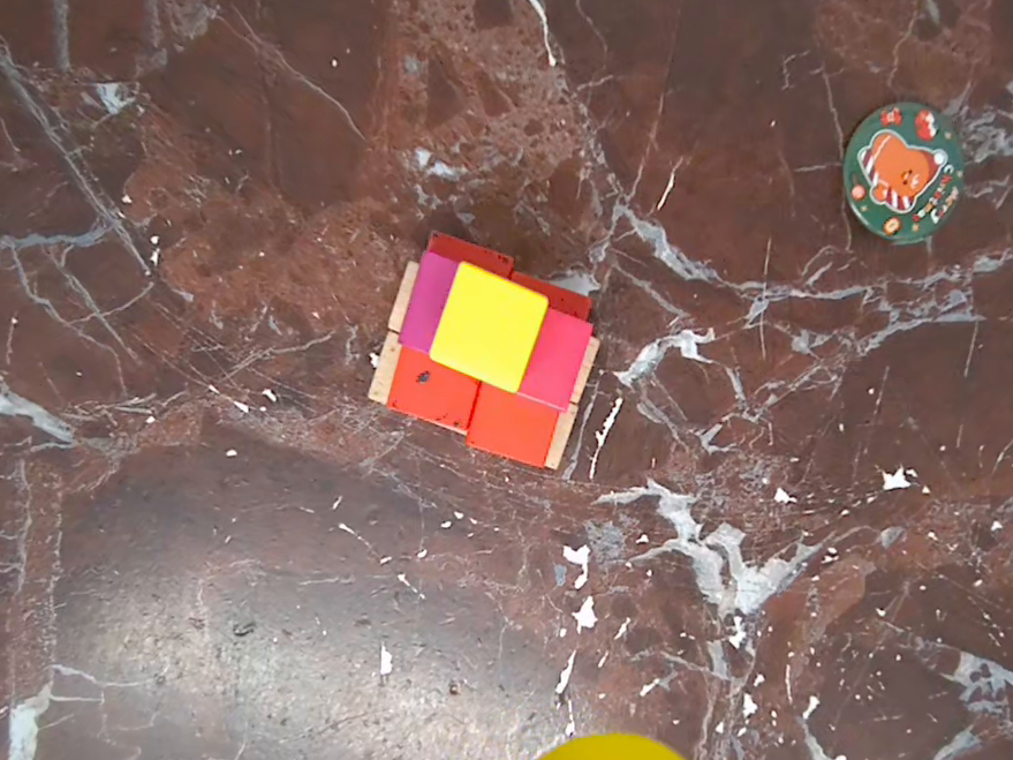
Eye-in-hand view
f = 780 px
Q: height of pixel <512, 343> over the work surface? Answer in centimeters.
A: 6.5
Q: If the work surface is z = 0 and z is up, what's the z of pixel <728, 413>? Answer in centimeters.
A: 0.0
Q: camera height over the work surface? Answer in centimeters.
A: 31.1
